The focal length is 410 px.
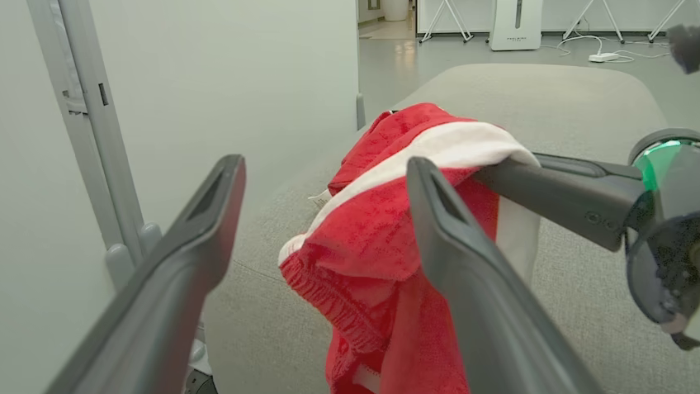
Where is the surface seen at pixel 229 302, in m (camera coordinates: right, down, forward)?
(-0.134, 0.118, 0.459)

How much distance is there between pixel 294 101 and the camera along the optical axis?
1.069 meters

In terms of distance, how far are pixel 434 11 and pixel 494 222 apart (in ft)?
13.994

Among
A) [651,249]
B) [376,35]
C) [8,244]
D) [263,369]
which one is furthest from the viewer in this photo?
[376,35]

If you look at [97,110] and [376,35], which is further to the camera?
[376,35]

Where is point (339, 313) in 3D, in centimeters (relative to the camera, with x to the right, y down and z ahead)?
(-0.5, 4.9, 17.9)

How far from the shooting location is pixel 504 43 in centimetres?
332.3

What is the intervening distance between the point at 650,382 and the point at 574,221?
22.9 cm

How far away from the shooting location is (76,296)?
1.996 ft

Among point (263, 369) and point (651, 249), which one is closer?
point (651, 249)

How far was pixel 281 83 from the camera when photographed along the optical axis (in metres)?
0.997

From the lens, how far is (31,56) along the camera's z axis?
47.9cm

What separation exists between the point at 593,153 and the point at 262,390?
530 mm

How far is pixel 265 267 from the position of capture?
447mm

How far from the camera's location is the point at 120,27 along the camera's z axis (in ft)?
1.907

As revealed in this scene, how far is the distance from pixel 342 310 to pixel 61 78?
57.4 centimetres

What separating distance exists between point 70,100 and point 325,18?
789 millimetres

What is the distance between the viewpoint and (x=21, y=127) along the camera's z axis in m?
0.487

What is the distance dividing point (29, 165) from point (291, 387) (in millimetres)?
448

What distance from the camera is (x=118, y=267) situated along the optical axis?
25.78 inches

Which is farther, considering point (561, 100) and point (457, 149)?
point (561, 100)

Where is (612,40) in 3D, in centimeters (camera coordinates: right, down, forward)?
(212.1, -126.3, 327.8)

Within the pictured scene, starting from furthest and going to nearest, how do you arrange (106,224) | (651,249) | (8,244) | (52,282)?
1. (106,224)
2. (52,282)
3. (8,244)
4. (651,249)
